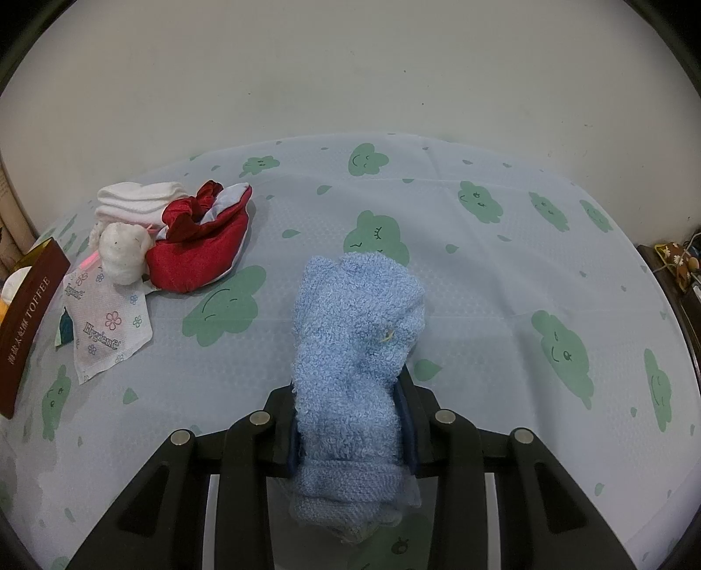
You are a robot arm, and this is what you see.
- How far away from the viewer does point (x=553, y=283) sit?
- Approximately 14.1 cm
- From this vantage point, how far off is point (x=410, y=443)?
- Approximately 7.1 cm
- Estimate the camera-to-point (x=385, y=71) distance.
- Approximately 21.7 cm
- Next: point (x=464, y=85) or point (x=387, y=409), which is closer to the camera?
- Point (x=387, y=409)
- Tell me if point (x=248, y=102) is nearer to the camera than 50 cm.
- Yes
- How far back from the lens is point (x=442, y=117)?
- Approximately 25.1 cm
